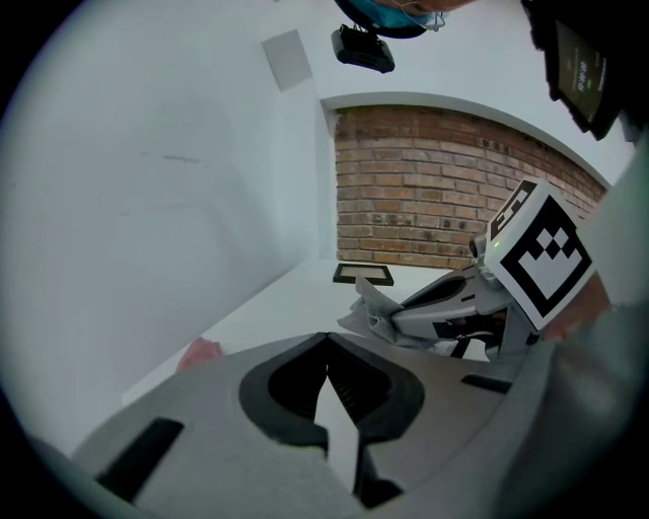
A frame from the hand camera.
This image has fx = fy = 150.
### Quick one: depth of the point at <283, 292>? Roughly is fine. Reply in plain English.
In camera coordinates, the point at <283, 292> has a depth of 0.34 m.

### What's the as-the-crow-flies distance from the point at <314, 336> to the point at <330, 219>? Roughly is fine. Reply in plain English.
The segment joining the point at <314, 336> and the point at <330, 219> has a length of 0.60 m.

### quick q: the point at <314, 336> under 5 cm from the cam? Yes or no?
no

